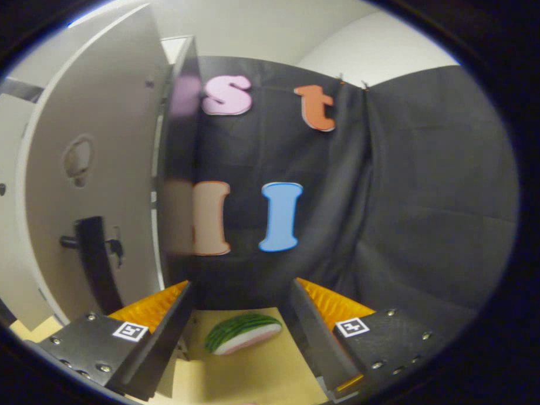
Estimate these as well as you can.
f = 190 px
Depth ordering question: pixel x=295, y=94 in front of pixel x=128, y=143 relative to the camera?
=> Nope.
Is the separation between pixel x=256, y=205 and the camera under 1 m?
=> Yep.
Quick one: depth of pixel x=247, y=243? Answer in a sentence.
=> The z-distance from the camera to pixel x=247, y=243 is 0.706 m.
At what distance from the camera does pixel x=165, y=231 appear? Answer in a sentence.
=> Looking through the camera, pixel x=165, y=231 is about 0.298 m away.
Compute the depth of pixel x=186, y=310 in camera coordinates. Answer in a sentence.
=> Measured from the camera, pixel x=186, y=310 is 0.107 m away.
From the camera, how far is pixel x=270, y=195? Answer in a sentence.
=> From the viewpoint of this photo, pixel x=270, y=195 is 0.707 m away.
